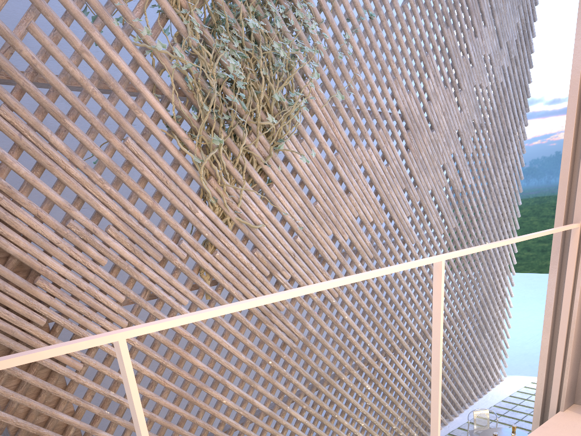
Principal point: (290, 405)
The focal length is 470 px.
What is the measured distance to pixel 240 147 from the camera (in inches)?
80.8

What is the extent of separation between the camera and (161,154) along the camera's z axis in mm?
1909

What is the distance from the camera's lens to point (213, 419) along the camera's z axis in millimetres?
2387

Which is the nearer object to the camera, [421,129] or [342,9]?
[421,129]

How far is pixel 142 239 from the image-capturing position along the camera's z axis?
1867 mm

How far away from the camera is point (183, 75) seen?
6.28ft

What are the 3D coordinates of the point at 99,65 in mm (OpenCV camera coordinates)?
(-664, -1182, 1623)

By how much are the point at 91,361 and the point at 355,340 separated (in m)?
1.74

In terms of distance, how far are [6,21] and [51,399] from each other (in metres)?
2.30

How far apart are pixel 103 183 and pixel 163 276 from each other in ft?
1.32

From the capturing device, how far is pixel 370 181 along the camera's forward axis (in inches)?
116

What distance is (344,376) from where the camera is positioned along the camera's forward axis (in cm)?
303

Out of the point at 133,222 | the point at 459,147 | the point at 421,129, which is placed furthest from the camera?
the point at 459,147

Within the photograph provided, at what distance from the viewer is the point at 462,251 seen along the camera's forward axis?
0.82 metres

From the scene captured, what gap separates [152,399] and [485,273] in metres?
3.64

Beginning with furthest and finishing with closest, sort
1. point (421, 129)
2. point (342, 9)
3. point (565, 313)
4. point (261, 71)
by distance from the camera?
point (342, 9) → point (421, 129) → point (261, 71) → point (565, 313)

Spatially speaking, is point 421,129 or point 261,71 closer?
point 261,71

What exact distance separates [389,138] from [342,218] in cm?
66

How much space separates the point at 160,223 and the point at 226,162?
42 centimetres

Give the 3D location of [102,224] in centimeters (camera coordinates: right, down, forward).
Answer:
(-126, -121, 312)

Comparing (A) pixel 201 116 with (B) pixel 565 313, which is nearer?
(B) pixel 565 313

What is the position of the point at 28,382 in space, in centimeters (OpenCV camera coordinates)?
(-94, -8, 167)

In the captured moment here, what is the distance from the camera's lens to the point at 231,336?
3.98 meters
